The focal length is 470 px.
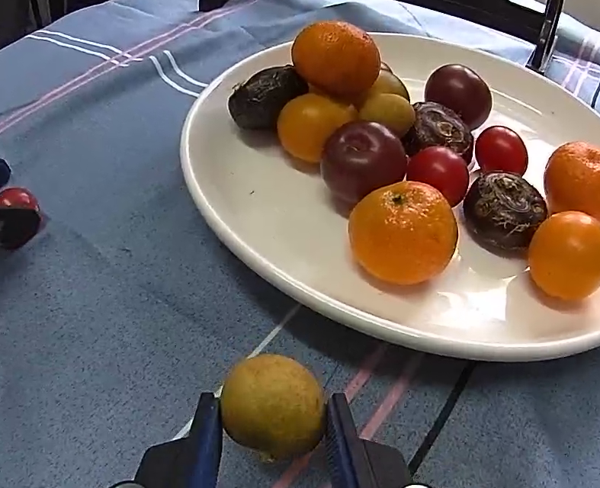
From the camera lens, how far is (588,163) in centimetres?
19.8

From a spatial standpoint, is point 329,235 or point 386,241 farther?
point 329,235

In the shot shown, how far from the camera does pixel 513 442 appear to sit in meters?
0.14

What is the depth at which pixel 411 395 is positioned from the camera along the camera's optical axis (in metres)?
0.16

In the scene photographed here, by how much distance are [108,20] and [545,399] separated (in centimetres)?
49.3

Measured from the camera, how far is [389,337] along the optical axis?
142mm

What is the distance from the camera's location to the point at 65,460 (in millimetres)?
136

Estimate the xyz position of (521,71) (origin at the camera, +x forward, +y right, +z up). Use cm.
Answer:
(28.8, 15.5, 12.4)

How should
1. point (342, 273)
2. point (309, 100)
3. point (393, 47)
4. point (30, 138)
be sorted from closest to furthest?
point (342, 273) < point (309, 100) < point (30, 138) < point (393, 47)

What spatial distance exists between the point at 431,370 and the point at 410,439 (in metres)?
0.03

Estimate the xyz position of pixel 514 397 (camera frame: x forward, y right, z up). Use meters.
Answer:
(0.157, 0.082, -0.056)

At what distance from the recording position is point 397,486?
81mm

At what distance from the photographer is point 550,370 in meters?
0.17

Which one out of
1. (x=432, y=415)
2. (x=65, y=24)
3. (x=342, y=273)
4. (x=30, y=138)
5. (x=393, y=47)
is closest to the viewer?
(x=432, y=415)

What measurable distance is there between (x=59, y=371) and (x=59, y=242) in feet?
0.24

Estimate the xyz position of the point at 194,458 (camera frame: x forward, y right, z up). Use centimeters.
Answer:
(8.6, -2.1, -4.3)

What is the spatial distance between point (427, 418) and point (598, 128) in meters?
0.22

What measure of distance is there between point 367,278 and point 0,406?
15.8 cm

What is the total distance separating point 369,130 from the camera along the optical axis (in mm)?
201

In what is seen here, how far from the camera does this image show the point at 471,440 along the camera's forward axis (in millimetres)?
147

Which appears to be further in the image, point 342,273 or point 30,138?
point 30,138

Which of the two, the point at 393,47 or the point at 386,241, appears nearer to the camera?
the point at 386,241

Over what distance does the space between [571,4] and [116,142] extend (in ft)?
3.40
